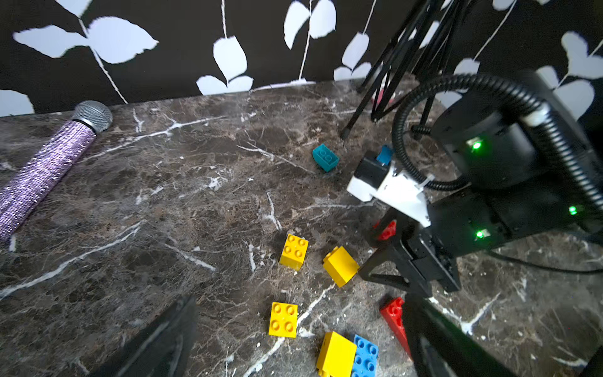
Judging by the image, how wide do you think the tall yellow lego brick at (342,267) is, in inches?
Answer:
1.6 inches
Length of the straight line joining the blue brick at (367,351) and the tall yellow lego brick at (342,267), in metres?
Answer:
0.094 metres
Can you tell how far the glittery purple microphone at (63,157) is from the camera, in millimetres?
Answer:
328 millimetres
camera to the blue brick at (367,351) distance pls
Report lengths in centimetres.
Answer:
26.2 centimetres
